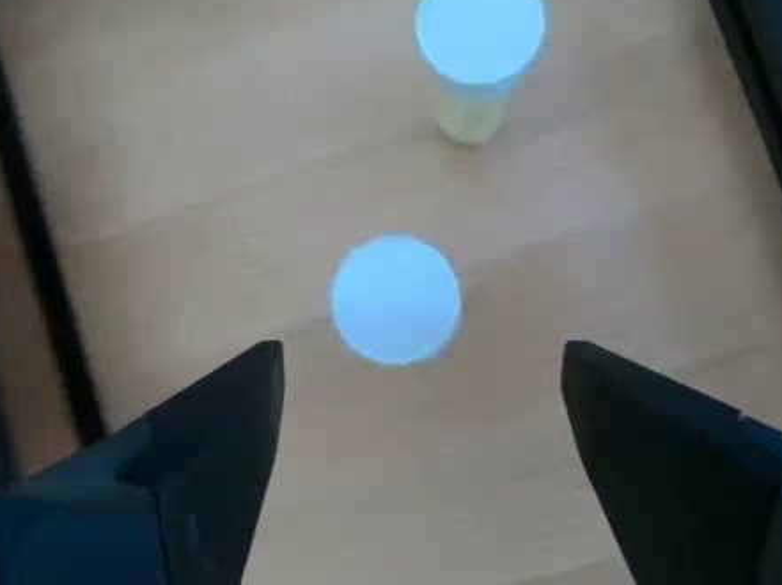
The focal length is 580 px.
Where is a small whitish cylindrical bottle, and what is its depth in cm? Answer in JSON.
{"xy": [479, 16], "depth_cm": 11.7}
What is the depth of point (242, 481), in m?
0.078
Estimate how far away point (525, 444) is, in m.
0.171
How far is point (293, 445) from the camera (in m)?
0.182
